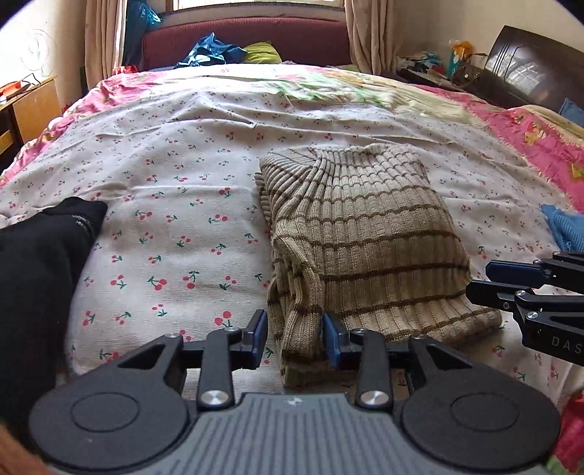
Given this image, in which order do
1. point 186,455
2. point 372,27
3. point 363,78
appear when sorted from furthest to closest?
point 372,27
point 363,78
point 186,455

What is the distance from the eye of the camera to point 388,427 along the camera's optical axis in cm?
4.8

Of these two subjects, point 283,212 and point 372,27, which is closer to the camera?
point 283,212

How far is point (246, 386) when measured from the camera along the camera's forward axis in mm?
151

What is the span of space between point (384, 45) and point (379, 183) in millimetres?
2010

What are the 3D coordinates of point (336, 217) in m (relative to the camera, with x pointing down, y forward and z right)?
(-0.030, 0.217, 0.035)

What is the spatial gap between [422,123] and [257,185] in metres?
0.511

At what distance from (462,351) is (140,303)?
0.829 feet

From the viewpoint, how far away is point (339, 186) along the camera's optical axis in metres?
0.256

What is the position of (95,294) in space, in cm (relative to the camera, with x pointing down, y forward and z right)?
(3.3, 18.1, -16.5)

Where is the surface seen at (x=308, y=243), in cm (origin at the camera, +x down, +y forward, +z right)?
(-0.8, 18.8, 1.0)

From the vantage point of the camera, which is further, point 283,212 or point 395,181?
point 395,181

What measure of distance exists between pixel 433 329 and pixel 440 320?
0.43 inches

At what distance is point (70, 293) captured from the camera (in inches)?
6.78

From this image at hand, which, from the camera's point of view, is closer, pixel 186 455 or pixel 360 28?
pixel 186 455

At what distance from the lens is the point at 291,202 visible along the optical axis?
21.8 cm

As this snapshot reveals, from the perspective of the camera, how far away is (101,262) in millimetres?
207

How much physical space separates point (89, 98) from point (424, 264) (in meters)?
1.124

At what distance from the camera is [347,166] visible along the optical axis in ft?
0.987

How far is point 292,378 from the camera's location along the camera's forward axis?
156 mm

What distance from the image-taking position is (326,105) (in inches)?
21.97

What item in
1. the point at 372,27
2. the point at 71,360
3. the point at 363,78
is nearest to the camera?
the point at 71,360

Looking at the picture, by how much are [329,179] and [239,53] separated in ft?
6.029
